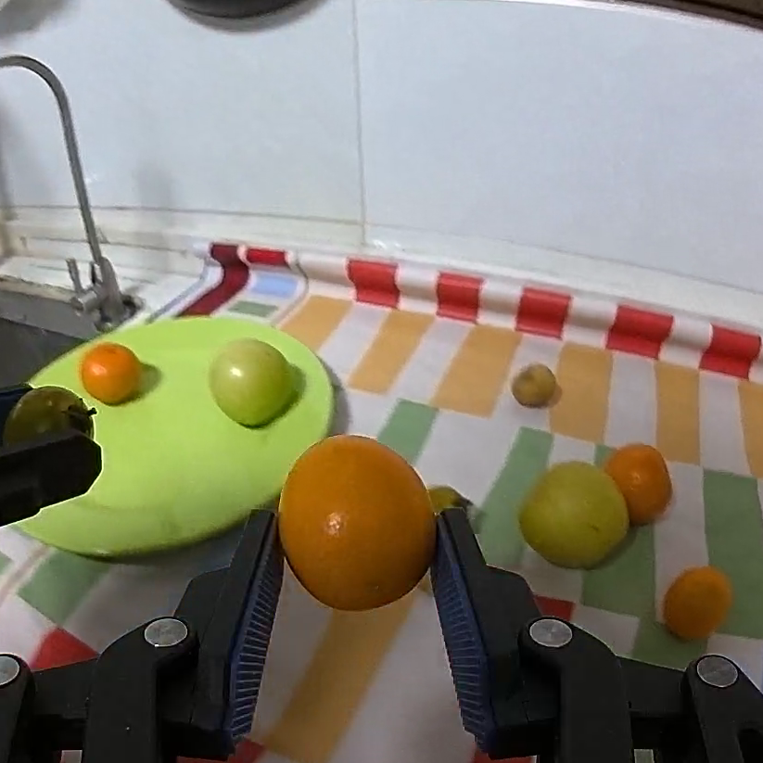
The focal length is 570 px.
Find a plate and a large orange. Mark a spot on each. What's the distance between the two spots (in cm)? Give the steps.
Plate: pixel (163, 494), depth ≈ 29.2 cm
Large orange: pixel (358, 536), depth ≈ 10.3 cm
Gap across the image ≈ 11.1 cm
Depth gap = 29.2 − 10.3 = 18.9 cm
Distance = √(gap across the image² + depth gap²) = √(11.1² + 18.9²) = 21.9 cm
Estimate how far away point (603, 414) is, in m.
0.338
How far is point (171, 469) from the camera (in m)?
0.309
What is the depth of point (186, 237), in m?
0.520
